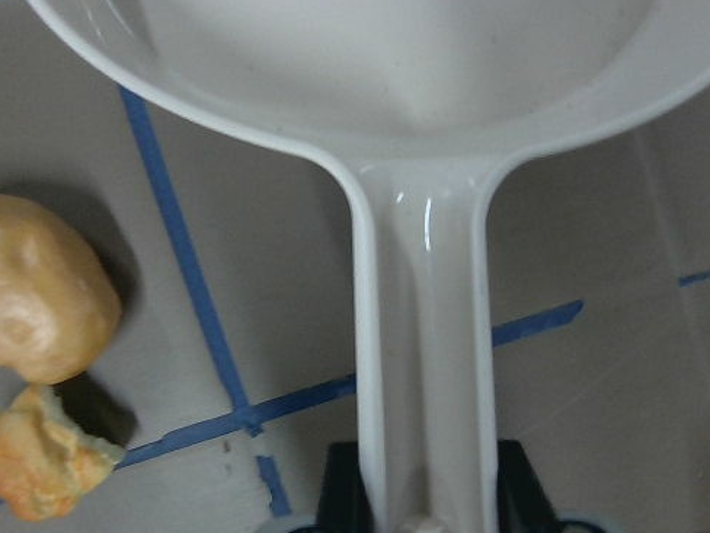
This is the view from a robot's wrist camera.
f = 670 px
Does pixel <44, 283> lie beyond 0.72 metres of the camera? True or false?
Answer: False
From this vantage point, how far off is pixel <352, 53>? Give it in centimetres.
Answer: Depth: 21 centimetres.
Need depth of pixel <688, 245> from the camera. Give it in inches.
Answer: About 14 inches.
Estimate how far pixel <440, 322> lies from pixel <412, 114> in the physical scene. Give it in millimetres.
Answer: Close to 85 millimetres.
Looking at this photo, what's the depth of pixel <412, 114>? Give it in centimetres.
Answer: Maybe 21 centimetres.
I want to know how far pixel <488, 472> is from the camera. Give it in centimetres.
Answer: Its depth is about 14 centimetres.
